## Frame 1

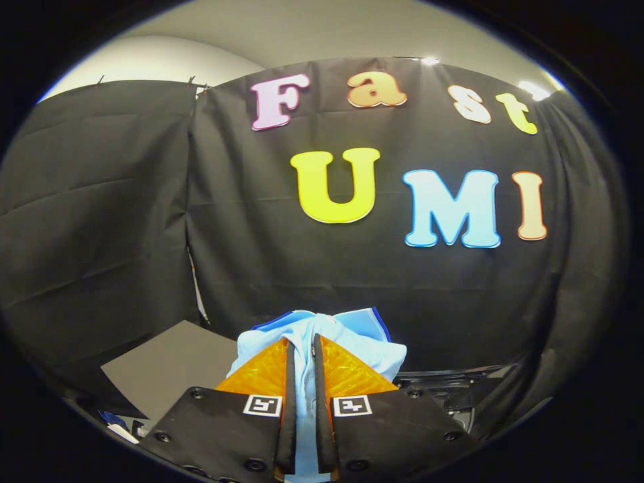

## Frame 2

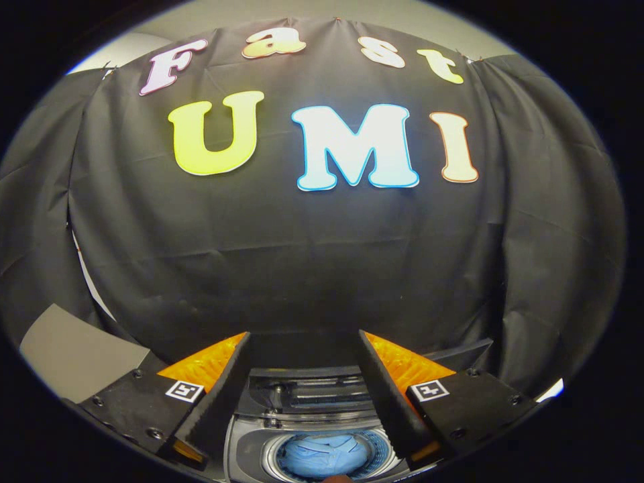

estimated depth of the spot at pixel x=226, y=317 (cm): 66
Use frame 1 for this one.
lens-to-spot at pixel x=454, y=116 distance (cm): 56
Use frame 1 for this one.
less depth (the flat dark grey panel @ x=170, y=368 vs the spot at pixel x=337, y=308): flat dark grey panel @ x=170, y=368
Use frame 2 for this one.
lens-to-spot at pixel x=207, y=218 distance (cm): 60
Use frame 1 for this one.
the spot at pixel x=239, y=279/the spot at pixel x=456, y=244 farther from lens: spot at pixel x=239, y=279
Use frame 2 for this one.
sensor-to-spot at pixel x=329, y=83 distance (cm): 49
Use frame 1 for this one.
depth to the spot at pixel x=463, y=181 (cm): 61
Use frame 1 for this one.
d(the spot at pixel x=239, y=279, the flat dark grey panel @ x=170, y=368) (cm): 58
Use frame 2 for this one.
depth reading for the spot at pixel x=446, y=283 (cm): 71
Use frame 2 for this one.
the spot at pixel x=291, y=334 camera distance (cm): 70
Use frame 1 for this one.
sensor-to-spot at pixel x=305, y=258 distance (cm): 81
